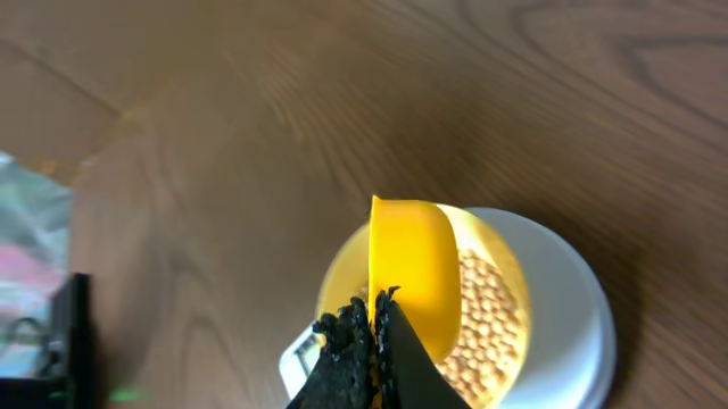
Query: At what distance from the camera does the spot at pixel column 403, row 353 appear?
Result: Around 6.9 cm.
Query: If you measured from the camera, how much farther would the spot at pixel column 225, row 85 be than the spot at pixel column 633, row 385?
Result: Close to 42.4 cm.
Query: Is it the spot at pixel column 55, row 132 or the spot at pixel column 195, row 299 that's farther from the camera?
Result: It's the spot at pixel column 55, row 132.
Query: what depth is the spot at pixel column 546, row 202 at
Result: 26.7 cm from the camera.
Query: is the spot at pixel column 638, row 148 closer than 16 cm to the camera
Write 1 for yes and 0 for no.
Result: 0
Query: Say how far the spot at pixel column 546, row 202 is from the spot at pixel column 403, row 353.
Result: Straight line: 23.7 cm.
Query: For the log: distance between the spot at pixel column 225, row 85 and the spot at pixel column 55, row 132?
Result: Looks like 42.3 cm.
